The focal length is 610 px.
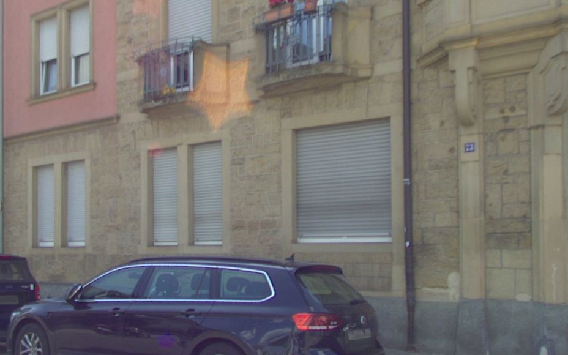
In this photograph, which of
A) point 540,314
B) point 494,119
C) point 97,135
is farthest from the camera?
point 97,135

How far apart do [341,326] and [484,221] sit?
3.99 metres

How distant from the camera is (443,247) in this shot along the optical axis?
9.00m

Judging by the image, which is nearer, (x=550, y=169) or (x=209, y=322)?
(x=209, y=322)

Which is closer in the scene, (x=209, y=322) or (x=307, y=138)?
(x=209, y=322)

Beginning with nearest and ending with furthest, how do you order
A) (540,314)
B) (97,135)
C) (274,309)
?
(274,309)
(540,314)
(97,135)

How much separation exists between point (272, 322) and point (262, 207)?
504 cm

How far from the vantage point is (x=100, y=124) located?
1225cm

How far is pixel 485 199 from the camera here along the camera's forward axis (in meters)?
8.81

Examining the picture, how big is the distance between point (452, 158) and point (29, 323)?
606 centimetres

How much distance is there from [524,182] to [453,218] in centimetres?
95

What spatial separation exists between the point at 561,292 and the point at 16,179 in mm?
11025

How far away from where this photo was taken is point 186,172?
36.6ft

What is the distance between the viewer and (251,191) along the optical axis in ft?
34.4

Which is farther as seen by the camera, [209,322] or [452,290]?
[452,290]

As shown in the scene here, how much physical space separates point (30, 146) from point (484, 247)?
9.67 m

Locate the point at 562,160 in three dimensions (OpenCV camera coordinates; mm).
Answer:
(3349, -171, 8495)

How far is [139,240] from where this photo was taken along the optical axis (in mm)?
11568

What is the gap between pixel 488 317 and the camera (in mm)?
8546

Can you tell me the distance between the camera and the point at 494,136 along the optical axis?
8.87 m

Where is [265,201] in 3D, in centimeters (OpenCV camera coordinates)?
(-33, 39, 1037)

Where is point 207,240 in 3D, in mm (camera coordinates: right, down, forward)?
(-1383, 1099, 11055)

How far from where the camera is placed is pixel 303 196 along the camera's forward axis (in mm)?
10257
